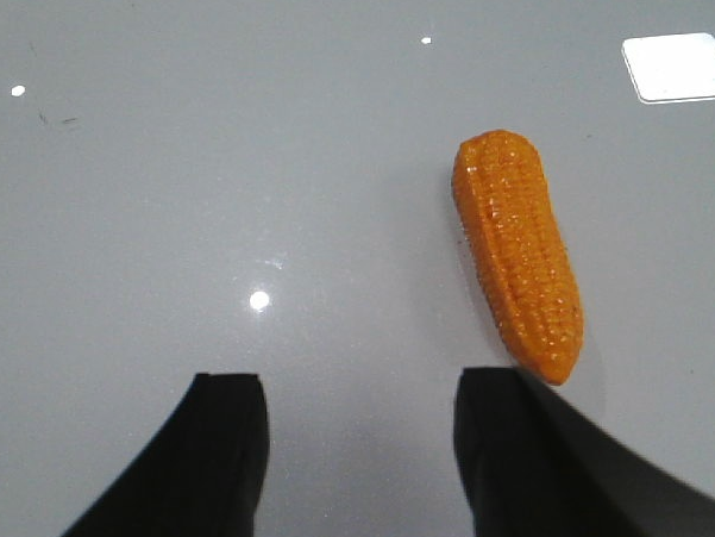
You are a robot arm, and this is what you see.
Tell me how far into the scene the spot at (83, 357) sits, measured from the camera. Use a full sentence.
Judging by eye, the spot at (83, 357) is 30.8 centimeters from the camera.
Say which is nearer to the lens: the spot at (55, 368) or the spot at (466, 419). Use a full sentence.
From the camera's viewpoint, the closer of the spot at (55, 368) and the spot at (466, 419) is the spot at (466, 419).
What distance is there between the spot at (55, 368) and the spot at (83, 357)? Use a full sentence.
The actual distance between the spot at (55, 368) and the spot at (83, 357) is close to 1.5 centimeters.
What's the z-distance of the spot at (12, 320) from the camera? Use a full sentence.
The spot at (12, 320) appears at a camera distance of 32.5 centimeters.
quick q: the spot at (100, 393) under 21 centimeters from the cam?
No.
